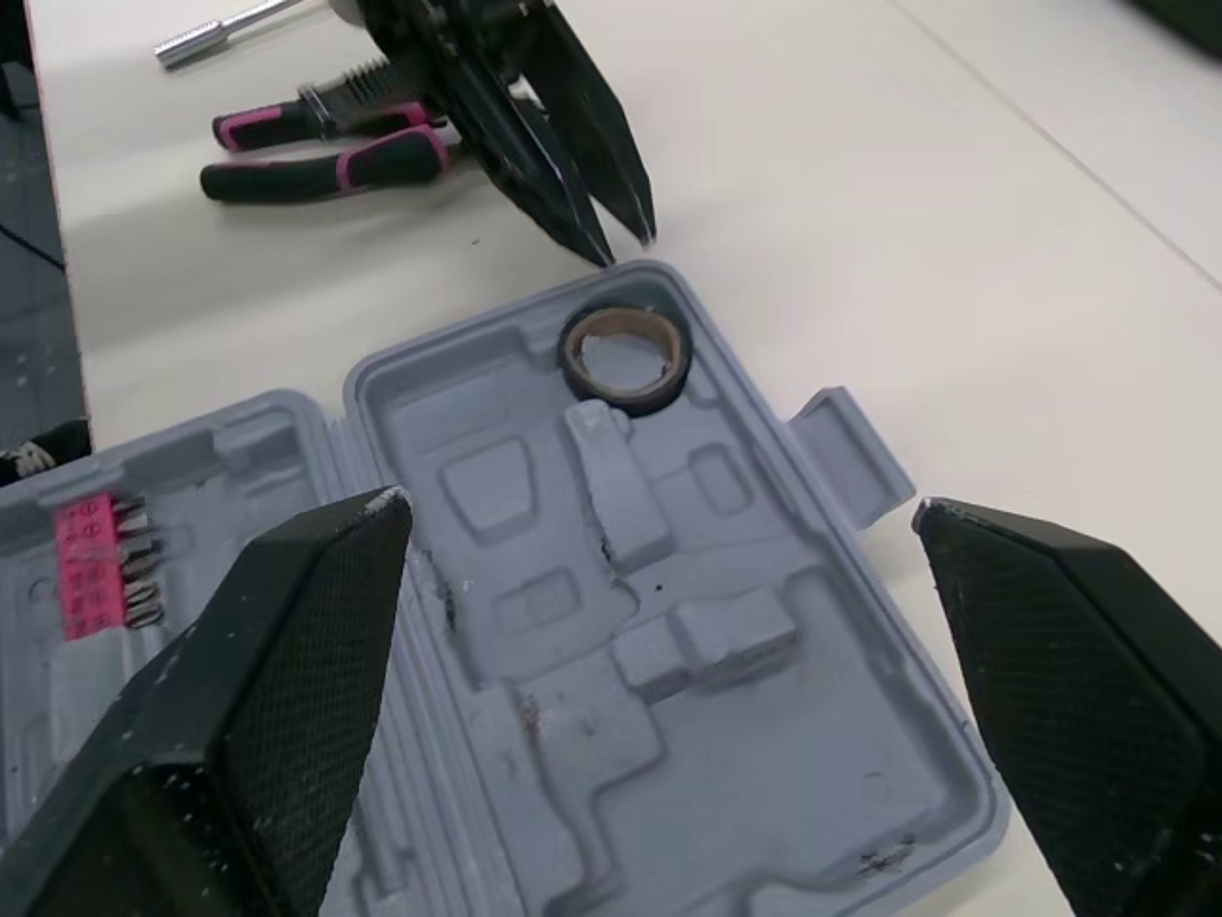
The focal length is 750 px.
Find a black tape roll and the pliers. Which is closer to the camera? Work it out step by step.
Black tape roll: pixel (663, 325), depth ≈ 24.9 cm
Pliers: pixel (405, 151), depth ≈ 29.7 cm
Comparison: 24.9 < 29.7
Answer: black tape roll
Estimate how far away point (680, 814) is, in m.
0.191
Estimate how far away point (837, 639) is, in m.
0.208
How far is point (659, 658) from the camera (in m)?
0.200
